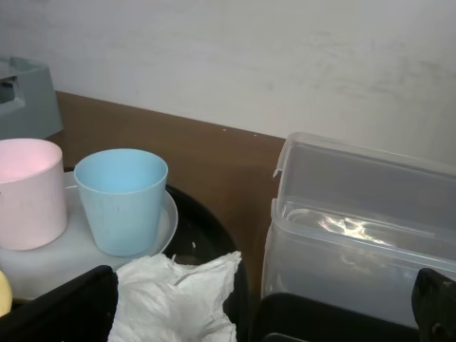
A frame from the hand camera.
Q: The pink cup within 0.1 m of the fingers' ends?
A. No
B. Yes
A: A
